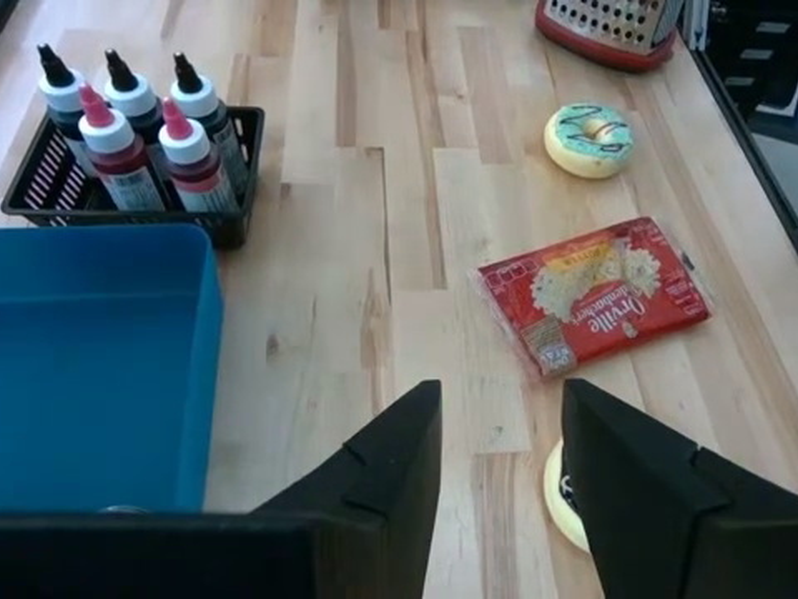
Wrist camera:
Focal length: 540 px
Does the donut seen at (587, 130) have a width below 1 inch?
No.

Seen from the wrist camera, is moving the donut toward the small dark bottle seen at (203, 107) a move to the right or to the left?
left

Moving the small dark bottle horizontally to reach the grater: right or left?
right

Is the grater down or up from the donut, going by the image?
up

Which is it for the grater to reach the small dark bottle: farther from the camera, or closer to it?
closer

